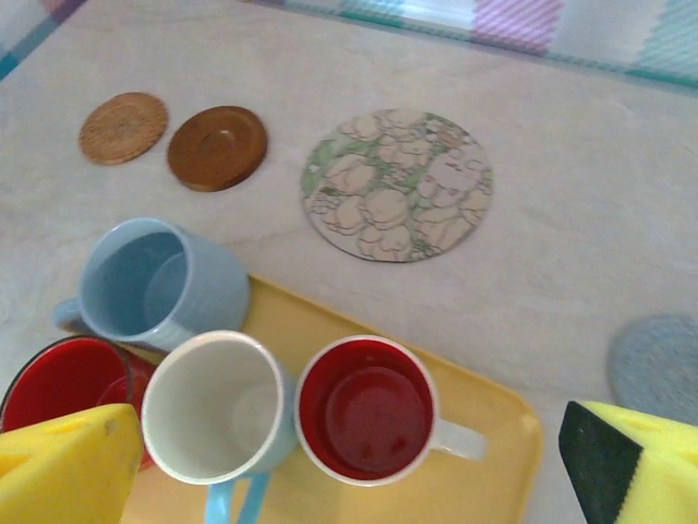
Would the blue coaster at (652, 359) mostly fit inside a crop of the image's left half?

No

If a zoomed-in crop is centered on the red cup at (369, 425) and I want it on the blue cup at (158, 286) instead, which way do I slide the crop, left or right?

Left

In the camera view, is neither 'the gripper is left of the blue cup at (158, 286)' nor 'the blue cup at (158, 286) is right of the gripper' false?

No

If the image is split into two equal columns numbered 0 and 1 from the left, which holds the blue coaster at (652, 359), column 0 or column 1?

Column 1

